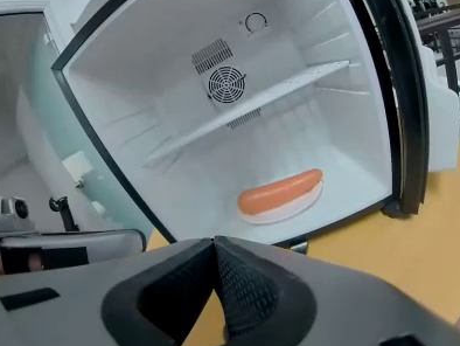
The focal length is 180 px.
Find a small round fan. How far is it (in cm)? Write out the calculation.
Pixel: (227, 87)
Edge pixels: (208, 84), (245, 84)
Size in the image = 245 − 208 = 37 px
Real size ≈ 8.5 cm
Distance = focal length × real size / size in the image = 180 × 8.5 / 37 = 41.4 cm
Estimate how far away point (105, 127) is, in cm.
24.7
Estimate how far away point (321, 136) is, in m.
0.41
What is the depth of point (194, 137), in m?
0.26
